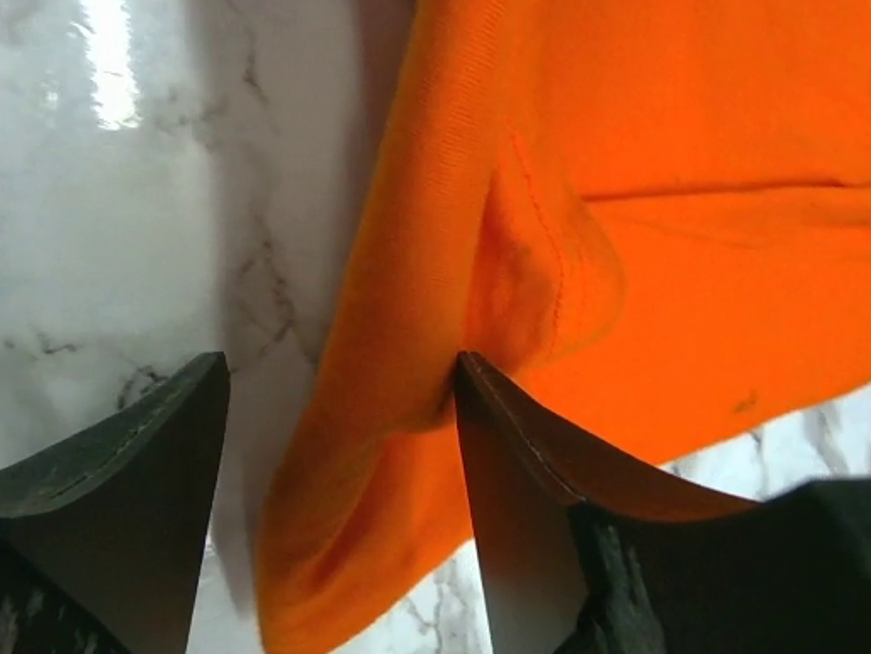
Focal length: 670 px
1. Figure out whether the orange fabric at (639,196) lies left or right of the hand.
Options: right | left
right
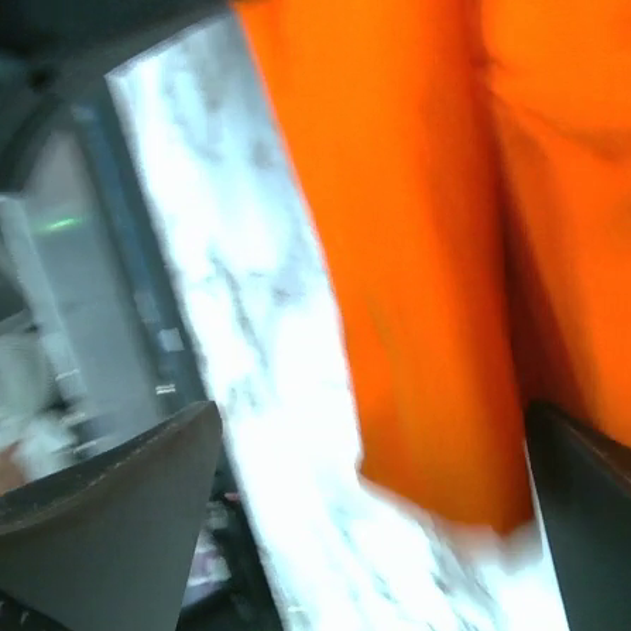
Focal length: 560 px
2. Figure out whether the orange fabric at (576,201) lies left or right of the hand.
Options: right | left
right
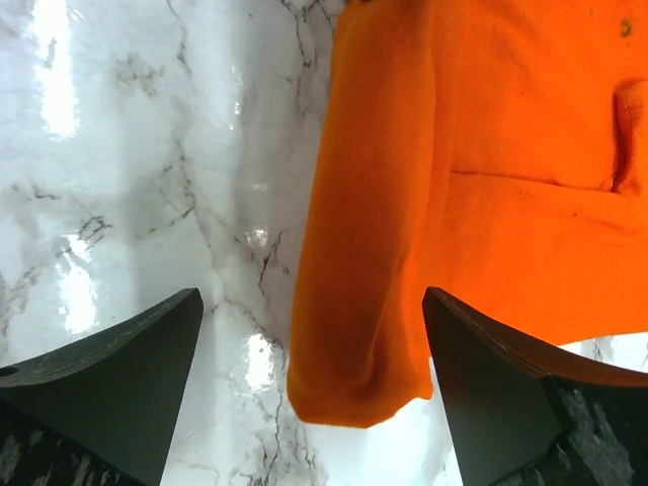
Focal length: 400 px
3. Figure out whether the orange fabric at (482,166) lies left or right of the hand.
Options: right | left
right
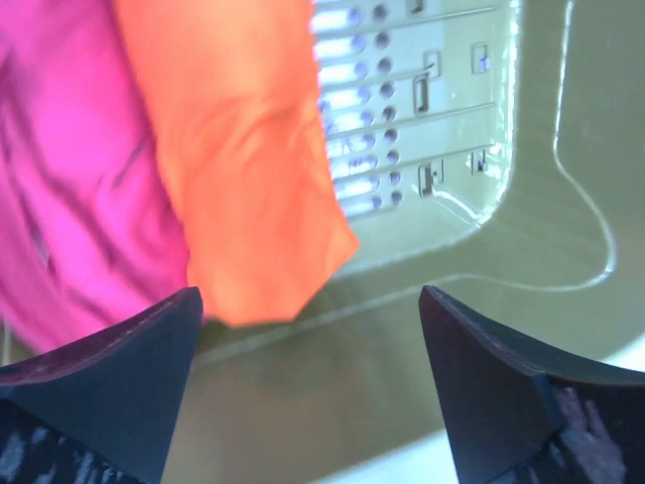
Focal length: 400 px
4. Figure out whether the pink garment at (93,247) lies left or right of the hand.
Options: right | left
left
